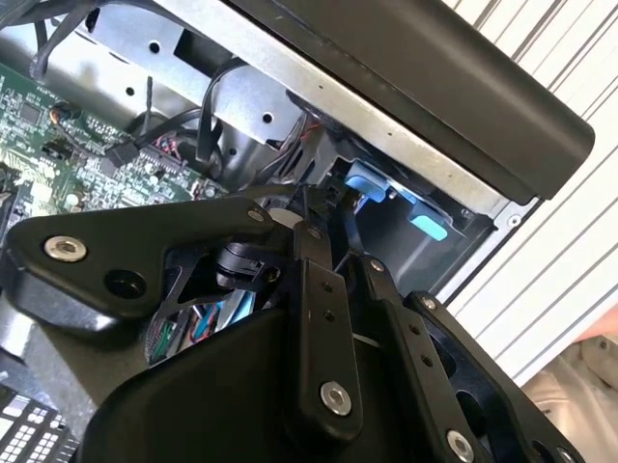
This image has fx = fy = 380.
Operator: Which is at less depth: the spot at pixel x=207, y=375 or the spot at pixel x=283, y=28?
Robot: spot at pixel x=207, y=375
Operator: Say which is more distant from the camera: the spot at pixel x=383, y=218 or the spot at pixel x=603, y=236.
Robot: spot at pixel x=603, y=236
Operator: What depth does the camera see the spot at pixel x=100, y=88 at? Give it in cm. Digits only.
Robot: 26.9
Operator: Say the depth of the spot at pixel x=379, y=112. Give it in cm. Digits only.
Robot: 12.8
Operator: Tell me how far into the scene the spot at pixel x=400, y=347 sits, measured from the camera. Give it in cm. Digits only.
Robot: 8.4
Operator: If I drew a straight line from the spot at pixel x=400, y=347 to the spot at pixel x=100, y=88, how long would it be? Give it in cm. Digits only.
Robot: 28.0
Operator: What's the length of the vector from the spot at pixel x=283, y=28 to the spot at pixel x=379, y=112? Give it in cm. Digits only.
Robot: 4.0
